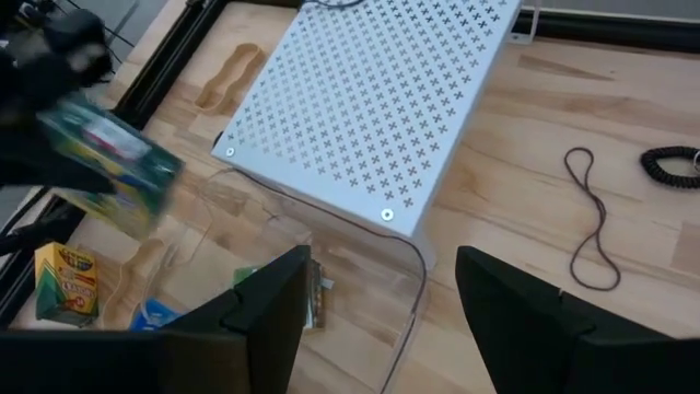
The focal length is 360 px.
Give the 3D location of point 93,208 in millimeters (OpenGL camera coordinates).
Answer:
(-185, -7, -254)

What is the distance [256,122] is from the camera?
344 millimetres

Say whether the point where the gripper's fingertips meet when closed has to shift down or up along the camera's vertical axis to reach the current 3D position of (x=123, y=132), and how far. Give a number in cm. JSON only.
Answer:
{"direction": "up", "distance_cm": 6.2}

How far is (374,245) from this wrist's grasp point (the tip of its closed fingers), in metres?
0.30

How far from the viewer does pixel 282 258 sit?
0.09 m

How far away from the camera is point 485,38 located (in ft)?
0.96

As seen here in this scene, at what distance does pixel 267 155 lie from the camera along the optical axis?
0.32 m

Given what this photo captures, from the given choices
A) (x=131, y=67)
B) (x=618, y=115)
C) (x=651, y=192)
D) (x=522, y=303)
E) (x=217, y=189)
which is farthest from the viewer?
(x=131, y=67)

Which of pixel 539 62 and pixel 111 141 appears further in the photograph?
pixel 539 62

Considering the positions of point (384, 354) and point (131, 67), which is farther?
point (131, 67)

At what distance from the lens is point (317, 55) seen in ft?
1.15

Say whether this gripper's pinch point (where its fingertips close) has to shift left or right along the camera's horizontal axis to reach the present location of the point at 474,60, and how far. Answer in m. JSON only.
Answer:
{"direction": "right", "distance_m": 0.091}

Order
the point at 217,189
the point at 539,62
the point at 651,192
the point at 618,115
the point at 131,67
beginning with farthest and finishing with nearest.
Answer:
the point at 131,67
the point at 217,189
the point at 539,62
the point at 618,115
the point at 651,192

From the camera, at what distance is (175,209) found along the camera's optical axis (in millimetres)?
529

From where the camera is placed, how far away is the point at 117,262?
52.9cm

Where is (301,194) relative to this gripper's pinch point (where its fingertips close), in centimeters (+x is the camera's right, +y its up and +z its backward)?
(-5.2, 2.2, -19.2)

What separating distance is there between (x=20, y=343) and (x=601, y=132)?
452mm

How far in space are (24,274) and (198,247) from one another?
326 millimetres

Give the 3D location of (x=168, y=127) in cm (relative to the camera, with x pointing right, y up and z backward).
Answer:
(-31.0, 12.2, -60.4)

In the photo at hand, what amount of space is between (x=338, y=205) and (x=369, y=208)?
0.084 ft

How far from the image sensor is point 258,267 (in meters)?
0.44

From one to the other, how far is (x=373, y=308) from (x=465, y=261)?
0.30 metres

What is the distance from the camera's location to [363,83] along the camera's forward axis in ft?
1.04

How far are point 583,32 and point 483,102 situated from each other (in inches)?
5.25

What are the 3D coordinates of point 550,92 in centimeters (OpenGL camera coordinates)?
(22.9, 12.1, -40.2)

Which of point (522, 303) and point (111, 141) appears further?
point (111, 141)

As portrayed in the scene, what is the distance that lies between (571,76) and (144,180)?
17.35 inches
